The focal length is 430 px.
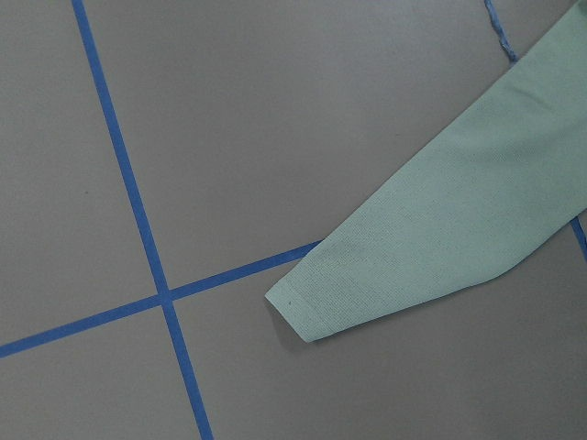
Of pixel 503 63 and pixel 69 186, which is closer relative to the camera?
pixel 69 186

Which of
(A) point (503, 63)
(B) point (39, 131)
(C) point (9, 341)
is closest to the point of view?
(C) point (9, 341)

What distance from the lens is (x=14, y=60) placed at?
0.40 m

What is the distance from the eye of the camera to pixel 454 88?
1.419 ft

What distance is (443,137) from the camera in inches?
16.61

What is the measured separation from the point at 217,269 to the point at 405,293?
17.5 cm

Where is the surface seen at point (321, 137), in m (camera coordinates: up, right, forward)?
(0.083, 0.027, 0.413)

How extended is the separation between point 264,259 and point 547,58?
0.36 metres

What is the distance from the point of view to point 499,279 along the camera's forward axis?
41.1 cm

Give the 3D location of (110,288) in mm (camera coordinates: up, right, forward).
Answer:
(-58, -163, 378)

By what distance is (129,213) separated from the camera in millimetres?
388

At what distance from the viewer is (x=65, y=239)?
0.38 metres

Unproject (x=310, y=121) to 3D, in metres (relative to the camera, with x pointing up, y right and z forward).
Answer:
(0.098, 0.016, 0.414)

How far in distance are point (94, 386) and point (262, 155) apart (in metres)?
0.25

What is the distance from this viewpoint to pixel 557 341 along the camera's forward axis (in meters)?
0.41

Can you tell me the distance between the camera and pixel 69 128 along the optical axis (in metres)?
0.39

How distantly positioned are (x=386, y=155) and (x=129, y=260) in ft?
0.85

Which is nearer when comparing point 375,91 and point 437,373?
point 437,373

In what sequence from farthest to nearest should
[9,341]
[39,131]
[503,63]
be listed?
[503,63] → [39,131] → [9,341]

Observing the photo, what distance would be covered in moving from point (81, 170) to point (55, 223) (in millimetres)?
52

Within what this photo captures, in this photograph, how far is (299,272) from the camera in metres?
0.39

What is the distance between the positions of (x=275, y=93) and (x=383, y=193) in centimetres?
14.3

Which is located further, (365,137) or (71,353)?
(365,137)
